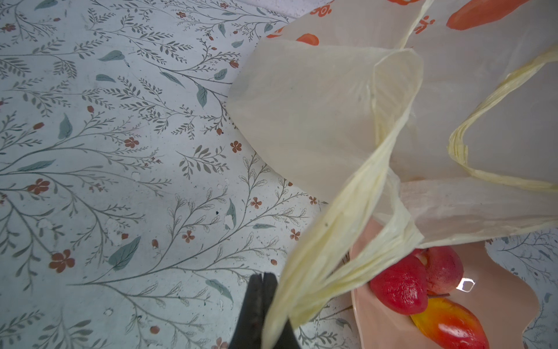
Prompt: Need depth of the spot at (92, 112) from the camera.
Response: 23.7 cm

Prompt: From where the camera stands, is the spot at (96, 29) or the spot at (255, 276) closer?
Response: the spot at (255, 276)

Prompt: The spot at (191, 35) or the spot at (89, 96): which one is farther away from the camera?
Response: the spot at (191, 35)

